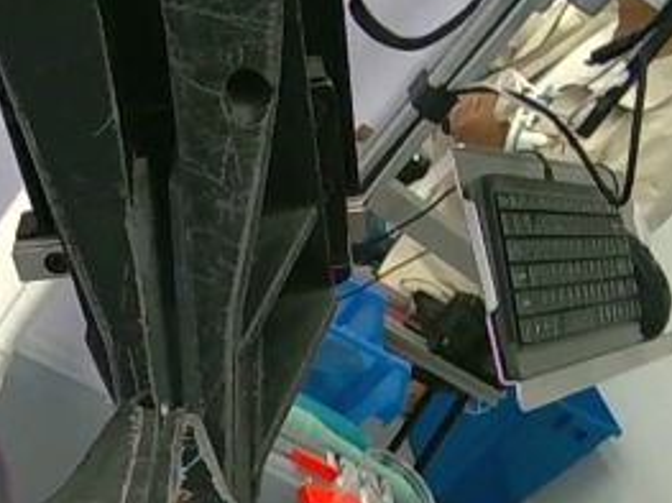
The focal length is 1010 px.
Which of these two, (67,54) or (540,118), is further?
(540,118)

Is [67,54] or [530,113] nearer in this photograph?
[67,54]

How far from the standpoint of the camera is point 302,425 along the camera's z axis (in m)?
1.114

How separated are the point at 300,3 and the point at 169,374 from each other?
0.080 meters

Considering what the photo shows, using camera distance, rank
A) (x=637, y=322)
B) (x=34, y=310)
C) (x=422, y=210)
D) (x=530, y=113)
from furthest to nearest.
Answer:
(x=637, y=322)
(x=422, y=210)
(x=530, y=113)
(x=34, y=310)

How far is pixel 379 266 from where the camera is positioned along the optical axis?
5.262 ft

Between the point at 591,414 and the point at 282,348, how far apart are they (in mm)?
2705

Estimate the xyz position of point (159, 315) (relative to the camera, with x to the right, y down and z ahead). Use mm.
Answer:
(-30, 11, 167)

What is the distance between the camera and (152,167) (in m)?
0.178

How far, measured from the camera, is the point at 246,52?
168mm

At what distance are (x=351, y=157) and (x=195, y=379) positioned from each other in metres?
0.075

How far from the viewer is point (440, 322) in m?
1.565

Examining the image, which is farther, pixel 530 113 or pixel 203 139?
pixel 530 113

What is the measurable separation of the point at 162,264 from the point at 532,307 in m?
0.594

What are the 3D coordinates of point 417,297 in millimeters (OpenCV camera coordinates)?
(124, 73, 1605)

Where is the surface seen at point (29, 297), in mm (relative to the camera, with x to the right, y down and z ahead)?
(-180, 27, 574)

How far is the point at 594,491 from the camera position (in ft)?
9.364

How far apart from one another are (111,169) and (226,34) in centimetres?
2.9

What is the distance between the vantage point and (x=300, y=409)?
1.132 m

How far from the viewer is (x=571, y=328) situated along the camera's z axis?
0.802m

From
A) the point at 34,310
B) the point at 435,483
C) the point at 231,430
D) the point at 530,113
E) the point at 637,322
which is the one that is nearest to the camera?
the point at 231,430

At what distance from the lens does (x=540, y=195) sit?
2.612 feet

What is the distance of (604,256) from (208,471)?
2.696 ft
